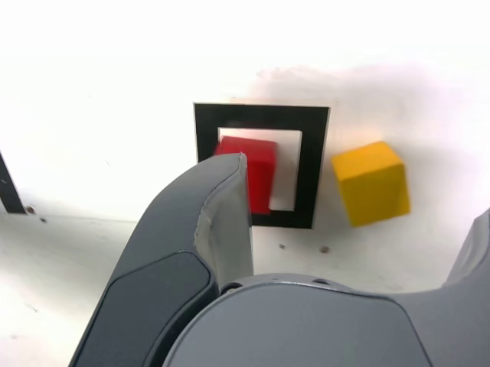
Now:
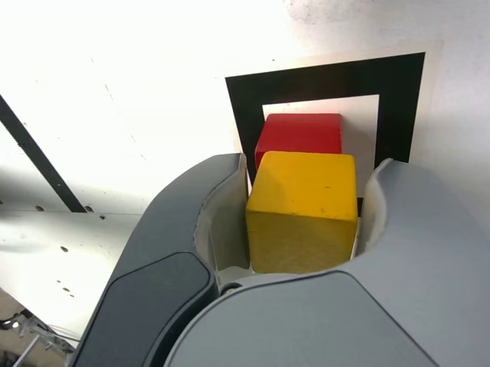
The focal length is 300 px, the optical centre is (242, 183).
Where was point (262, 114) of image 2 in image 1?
[217, 134]
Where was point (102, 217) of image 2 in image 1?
[43, 220]
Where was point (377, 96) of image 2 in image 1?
[300, 132]
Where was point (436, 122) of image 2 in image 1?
[336, 155]
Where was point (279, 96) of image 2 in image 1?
[233, 123]
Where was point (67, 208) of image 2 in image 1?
[4, 208]
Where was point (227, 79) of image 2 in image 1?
[194, 104]
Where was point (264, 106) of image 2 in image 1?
[219, 128]
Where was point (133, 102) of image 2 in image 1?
[111, 110]
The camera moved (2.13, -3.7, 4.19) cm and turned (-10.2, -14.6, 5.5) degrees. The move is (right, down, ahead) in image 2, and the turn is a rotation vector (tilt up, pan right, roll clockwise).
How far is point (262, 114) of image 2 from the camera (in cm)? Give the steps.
In image 1: (217, 134)
Lens distortion: small
Without the rotation = (217, 134) rotated by (10.2, 14.6, -5.5) degrees = (287, 75)
Shift in y = 75 − 114 = -39 px
Pixels from centre = 75 − 183 = -108 px
Depth = (focal length × move down − pixels from centre × move ahead) / shift = (300 × (-3.7) − (-108) × 4.19) / (-39) = (-1110 − (-452.52)) / (-39) = -657.48 / (-39) = 16.9 cm
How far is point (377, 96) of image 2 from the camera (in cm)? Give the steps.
In image 1: (300, 132)
Lens distortion: small
Without the rotation = (300, 132) rotated by (10.2, 14.6, -5.5) degrees = (382, 57)
Shift in y = 57 − 96 = -39 px
Pixels from centre = 57 − 183 = -126 px
Depth = (focal length × move down − pixels from centre × move ahead) / shift = (300 × (-3.7) − (-126) × 4.19) / (-39) = (-1110 − (-527.94)) / (-39) = -582.06 / (-39) = 14.9 cm
